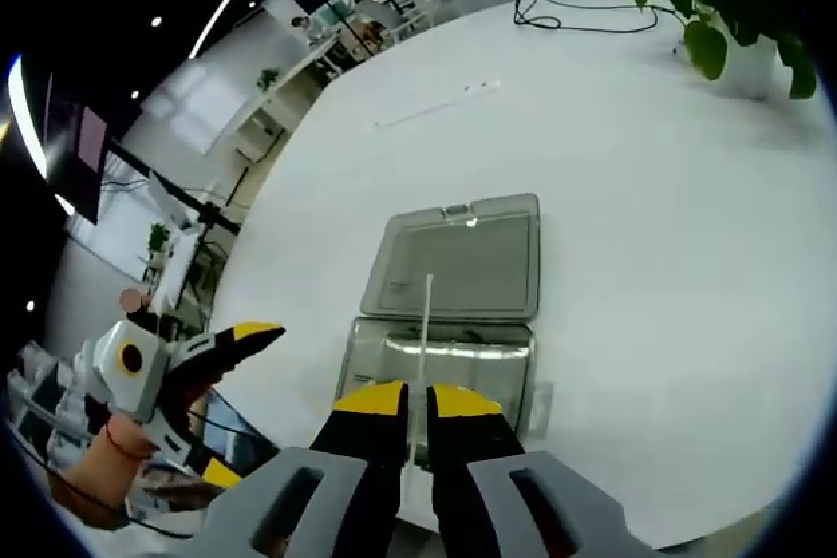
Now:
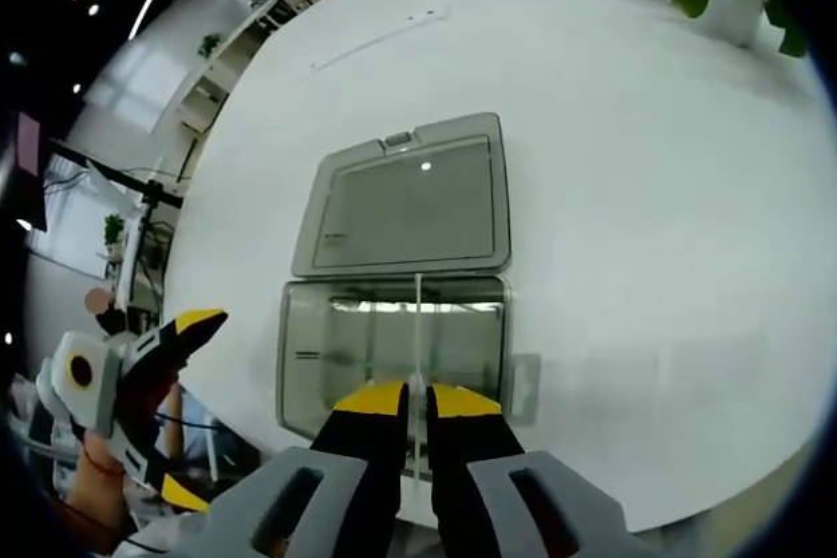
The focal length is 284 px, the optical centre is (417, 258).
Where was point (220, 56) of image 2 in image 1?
[277, 91]
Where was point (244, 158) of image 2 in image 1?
[309, 201]
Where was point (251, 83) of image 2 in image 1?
[313, 128]
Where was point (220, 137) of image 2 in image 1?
[281, 175]
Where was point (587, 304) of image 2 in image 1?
[597, 350]
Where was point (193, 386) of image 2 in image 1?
[230, 391]
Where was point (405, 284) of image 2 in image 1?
[452, 326]
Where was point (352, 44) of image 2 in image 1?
[413, 108]
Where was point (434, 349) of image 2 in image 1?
[471, 381]
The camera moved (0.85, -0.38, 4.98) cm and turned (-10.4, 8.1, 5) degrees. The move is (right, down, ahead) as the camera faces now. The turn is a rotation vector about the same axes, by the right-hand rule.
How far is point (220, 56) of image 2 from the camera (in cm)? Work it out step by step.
Match in image 1: (277, 91)
Lens distortion: too large to triangulate
Depth by eye: about 214.6 cm
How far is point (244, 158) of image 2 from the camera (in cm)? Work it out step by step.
Match in image 1: (309, 201)
Lens distortion: too large to triangulate
Depth by eye: about 41.0 cm
